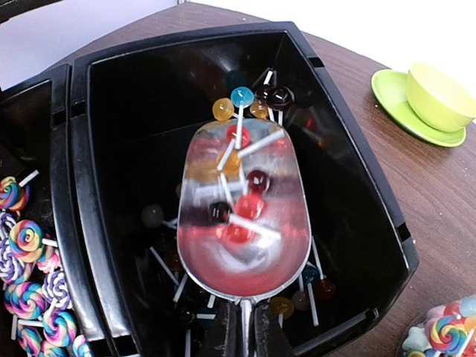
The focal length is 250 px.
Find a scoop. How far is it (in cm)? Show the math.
Pixel: (245, 271)
Opposite edges: (177, 238), (310, 238)
Size in the image = 310 - 177 = 133 px
Physical size ≈ 5.7 cm
Distance = focal length · physical size / size in the image = 250 · 5.7 / 133 = 10.7 cm
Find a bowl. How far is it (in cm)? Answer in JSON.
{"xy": [436, 111], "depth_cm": 22.4}
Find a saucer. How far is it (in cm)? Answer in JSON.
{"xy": [389, 82], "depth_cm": 29.5}
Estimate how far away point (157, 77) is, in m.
0.12
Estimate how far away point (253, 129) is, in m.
0.14
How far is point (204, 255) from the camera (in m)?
0.10
